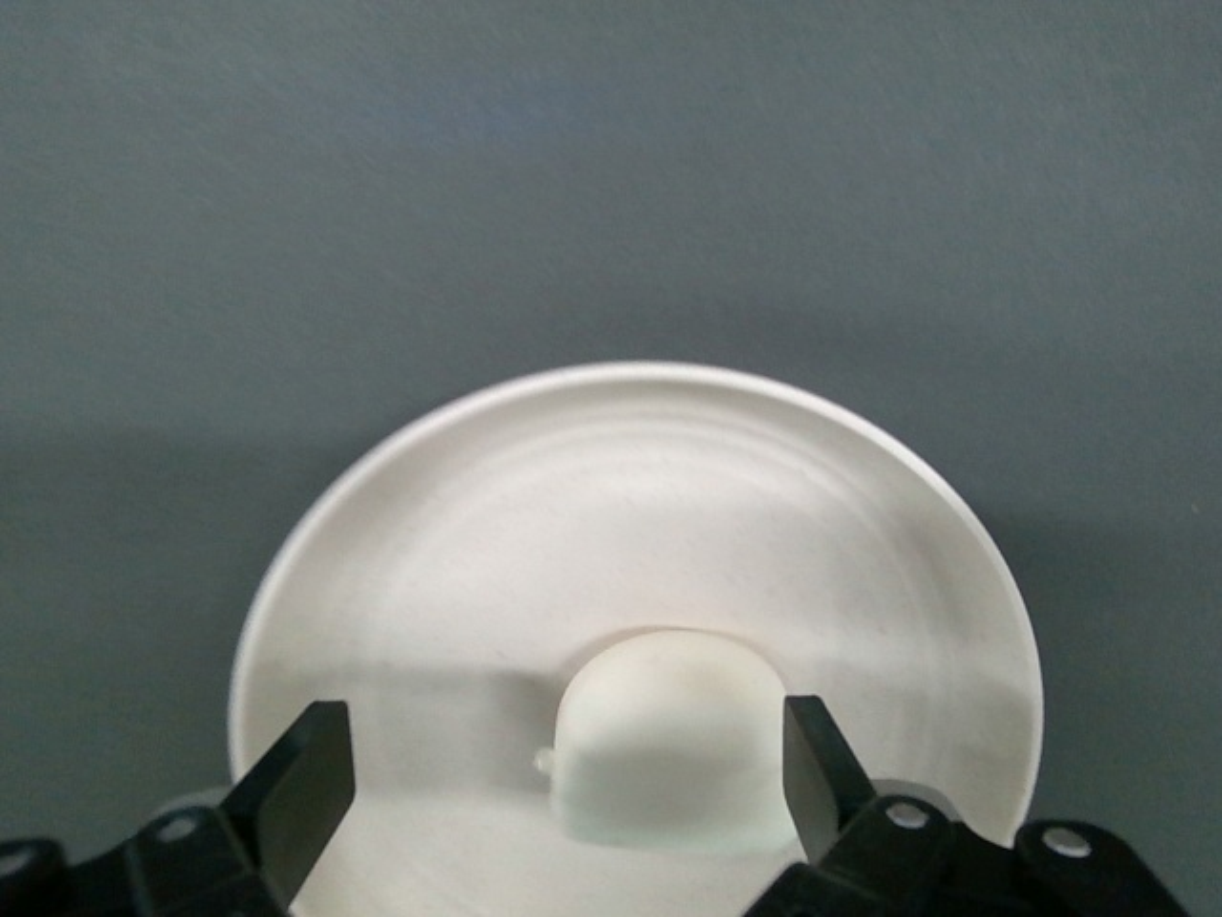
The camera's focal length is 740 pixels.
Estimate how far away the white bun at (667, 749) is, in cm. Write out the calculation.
Real size ≈ 5.4 cm
Edge pixels: (667, 631), (667, 849)
Size in the image = 849 − 631 = 218 px
Distance = focal length × real size / size in the image = 740 × 5.4 / 218 = 18.3 cm
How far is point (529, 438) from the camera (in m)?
0.178
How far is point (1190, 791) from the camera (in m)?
0.216
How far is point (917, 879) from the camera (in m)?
0.092
